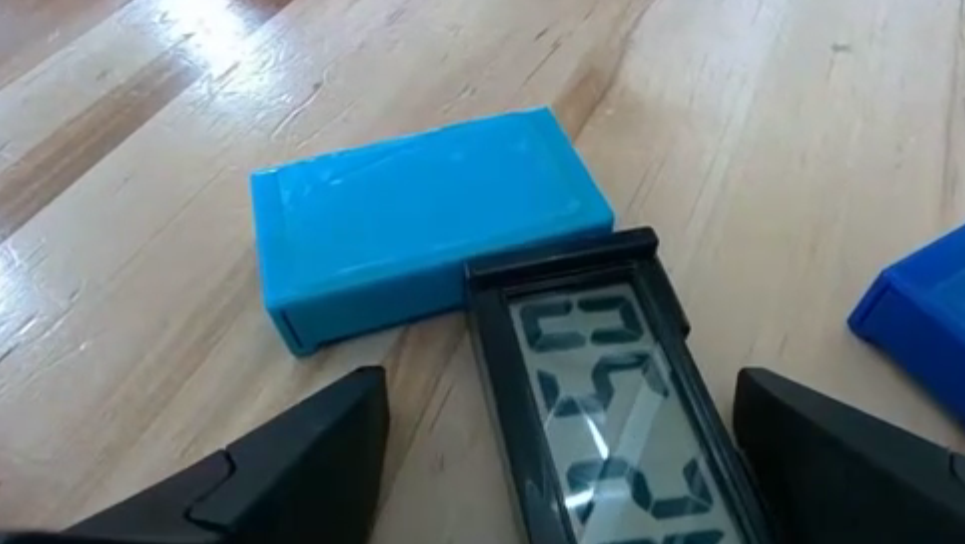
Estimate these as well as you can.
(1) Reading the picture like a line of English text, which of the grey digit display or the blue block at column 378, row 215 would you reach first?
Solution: the blue block
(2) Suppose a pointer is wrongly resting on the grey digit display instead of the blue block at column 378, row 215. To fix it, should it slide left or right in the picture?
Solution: left
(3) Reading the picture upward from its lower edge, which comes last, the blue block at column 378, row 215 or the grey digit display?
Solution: the blue block
